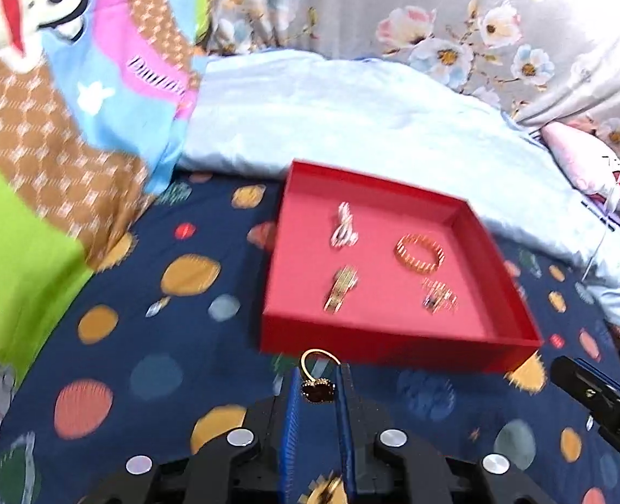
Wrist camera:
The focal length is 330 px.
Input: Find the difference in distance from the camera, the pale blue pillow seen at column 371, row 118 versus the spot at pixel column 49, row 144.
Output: I'd say 38.5 cm.
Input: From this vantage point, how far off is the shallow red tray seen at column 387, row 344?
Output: Its depth is about 22.8 cm.
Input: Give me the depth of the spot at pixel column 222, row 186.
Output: I'd estimate 41.2 cm.
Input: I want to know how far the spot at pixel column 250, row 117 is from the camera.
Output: Approximately 49.5 cm.
